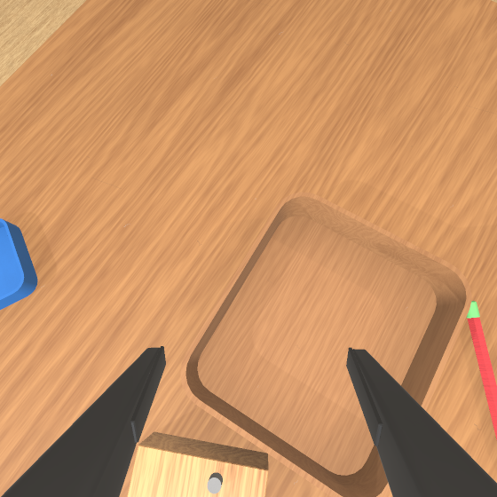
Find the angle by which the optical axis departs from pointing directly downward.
16°
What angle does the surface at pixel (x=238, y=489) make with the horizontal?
0°
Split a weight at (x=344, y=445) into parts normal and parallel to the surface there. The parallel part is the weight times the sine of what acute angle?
0°
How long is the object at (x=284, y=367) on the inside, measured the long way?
7in
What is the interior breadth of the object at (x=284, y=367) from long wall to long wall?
6in
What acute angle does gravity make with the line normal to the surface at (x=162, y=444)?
90°
